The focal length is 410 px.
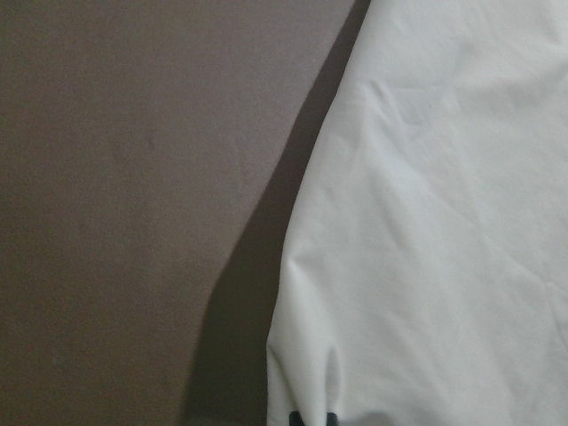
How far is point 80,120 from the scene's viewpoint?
148mm

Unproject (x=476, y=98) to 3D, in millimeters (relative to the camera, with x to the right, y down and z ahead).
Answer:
(115, -70, 248)

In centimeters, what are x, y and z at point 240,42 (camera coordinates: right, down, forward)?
(-2.0, -7.6, 18.2)

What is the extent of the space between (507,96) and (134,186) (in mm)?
237

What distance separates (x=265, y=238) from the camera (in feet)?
0.584

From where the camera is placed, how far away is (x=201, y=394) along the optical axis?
15.8cm

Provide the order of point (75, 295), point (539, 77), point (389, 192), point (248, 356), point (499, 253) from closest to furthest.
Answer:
point (75, 295), point (248, 356), point (389, 192), point (499, 253), point (539, 77)

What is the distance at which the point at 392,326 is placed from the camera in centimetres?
18.7

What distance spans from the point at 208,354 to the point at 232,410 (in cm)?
2.5

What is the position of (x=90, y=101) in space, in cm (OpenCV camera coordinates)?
(-7.1, -4.1, 15.0)

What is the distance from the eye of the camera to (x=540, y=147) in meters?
0.280

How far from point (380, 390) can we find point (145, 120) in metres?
0.149

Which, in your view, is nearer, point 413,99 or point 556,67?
point 413,99

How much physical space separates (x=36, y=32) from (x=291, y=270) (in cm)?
12.6

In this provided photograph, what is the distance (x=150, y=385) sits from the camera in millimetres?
150

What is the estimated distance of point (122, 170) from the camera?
0.502ft

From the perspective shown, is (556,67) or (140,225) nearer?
(140,225)

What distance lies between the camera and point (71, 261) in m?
0.142

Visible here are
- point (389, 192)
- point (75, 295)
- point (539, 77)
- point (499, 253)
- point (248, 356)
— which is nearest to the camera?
point (75, 295)

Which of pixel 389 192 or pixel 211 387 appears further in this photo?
pixel 389 192

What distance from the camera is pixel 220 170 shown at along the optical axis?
17.1 centimetres

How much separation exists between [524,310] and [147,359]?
225 millimetres

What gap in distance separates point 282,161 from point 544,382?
8.69 inches
